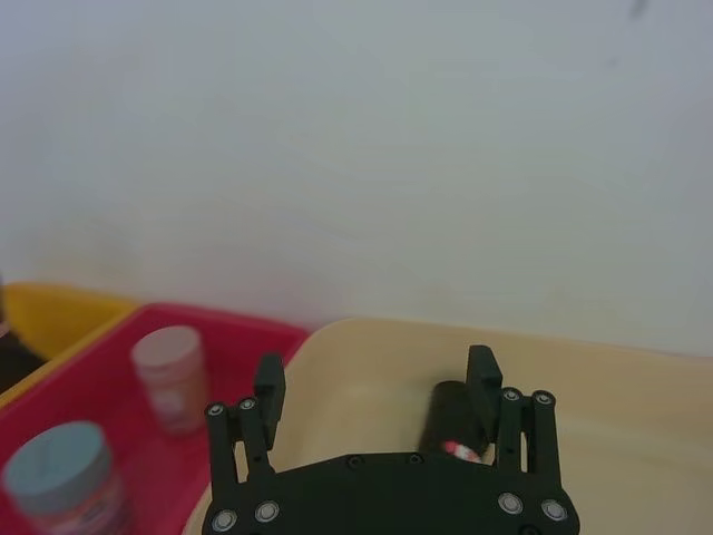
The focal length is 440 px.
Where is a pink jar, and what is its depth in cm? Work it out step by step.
Pixel: (167, 357)
Opposite edges: (162, 329), (181, 432)
Span in pixels = sqrt((181 - 162)**2 + (432 - 329)**2) = 105 px
True span ~ 8.7 cm
Distance = focal length * true span / span in pixels = 440 * 8.7 / 105 = 36.5 cm
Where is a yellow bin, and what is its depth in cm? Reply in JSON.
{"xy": [56, 318], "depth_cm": 46.3}
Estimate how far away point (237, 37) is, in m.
0.307
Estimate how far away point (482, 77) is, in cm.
27.4
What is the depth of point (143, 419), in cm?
38.3
